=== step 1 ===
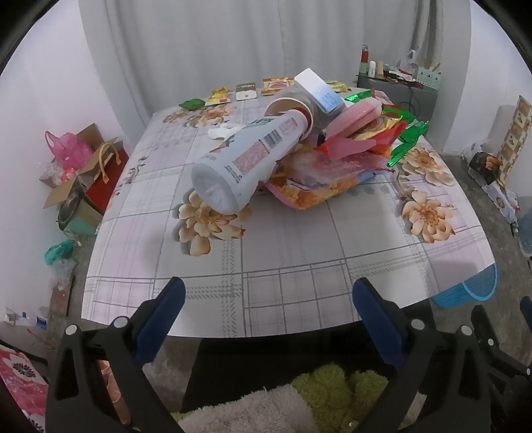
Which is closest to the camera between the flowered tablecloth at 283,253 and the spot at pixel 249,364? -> the spot at pixel 249,364
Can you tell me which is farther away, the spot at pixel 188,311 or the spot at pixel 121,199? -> the spot at pixel 121,199
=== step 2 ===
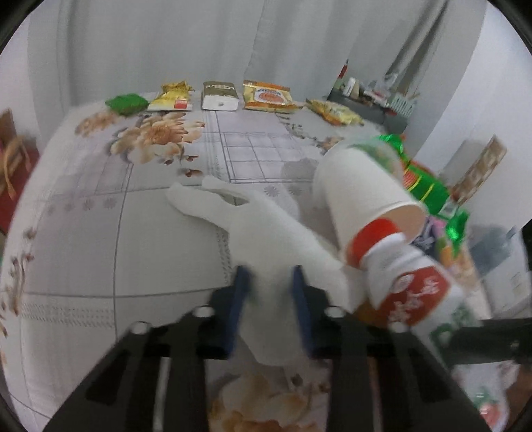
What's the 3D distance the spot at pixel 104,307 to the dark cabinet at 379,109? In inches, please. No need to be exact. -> approximately 49 inches
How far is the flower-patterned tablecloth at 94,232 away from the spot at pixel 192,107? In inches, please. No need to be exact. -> approximately 9 inches
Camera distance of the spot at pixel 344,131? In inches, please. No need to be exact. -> approximately 14 inches
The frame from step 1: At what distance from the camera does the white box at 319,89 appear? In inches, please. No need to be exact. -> approximately 9 inches
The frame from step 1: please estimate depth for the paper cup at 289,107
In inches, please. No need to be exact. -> approximately 10 inches
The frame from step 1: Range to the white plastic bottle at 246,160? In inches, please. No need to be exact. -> approximately 7 inches
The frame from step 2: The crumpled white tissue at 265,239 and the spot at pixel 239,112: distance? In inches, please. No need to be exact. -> approximately 10 inches
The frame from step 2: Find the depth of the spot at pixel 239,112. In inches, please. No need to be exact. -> approximately 12 inches
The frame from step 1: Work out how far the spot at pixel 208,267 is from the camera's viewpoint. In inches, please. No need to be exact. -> approximately 8 inches
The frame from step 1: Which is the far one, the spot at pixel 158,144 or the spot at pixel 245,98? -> the spot at pixel 245,98
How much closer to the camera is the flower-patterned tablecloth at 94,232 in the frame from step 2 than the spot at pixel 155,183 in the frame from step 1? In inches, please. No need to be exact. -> 6 inches
